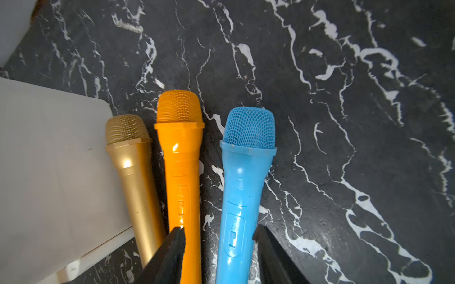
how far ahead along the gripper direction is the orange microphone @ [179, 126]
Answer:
About 7.4 centimeters along the axis.
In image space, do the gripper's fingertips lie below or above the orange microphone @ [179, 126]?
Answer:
In the shot, the gripper's fingertips are below the orange microphone @ [179, 126].
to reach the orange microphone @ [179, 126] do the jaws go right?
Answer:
Nope.
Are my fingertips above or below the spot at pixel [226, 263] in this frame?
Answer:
In the frame, the fingertips are above the spot at pixel [226, 263].
